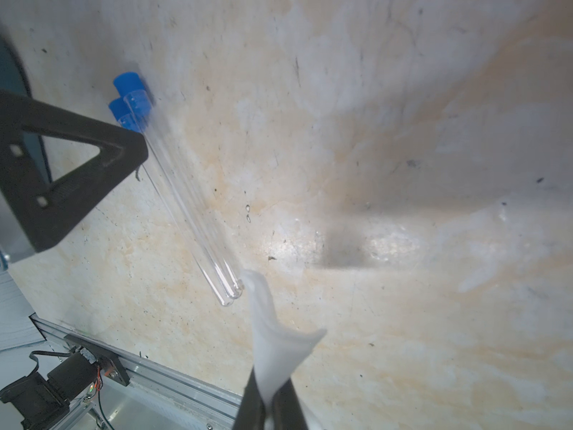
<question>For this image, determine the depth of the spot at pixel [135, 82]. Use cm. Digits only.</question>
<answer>14.8</answer>
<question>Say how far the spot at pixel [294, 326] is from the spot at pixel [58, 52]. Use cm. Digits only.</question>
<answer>26.7</answer>
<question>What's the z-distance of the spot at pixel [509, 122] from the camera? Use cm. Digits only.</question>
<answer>9.5</answer>
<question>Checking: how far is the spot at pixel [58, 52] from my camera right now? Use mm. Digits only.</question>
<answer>180</answer>
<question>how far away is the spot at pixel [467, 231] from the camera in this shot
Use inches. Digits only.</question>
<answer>4.4</answer>
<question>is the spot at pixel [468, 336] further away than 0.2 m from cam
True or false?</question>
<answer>False</answer>
